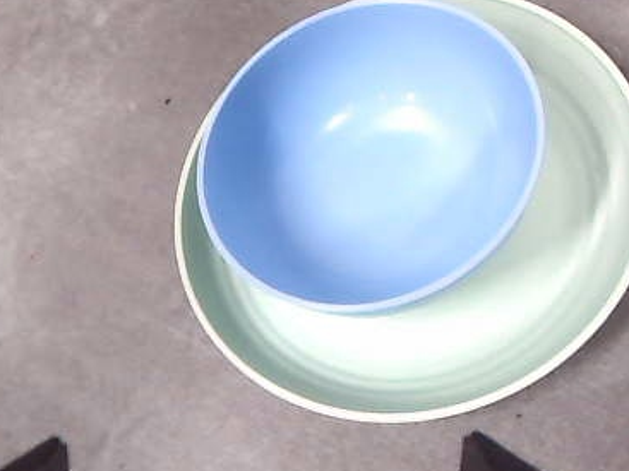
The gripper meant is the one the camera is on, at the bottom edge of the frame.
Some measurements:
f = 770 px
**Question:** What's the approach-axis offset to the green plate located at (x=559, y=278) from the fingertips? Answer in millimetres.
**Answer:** 188 millimetres

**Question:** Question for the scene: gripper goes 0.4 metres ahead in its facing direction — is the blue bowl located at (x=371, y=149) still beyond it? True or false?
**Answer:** false

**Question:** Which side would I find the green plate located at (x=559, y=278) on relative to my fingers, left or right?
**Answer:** right

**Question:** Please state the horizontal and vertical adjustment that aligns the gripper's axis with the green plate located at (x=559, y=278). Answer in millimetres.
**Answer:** right 119 millimetres, then down 43 millimetres

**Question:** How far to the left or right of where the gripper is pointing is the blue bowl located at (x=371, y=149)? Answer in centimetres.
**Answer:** right 5.1 centimetres

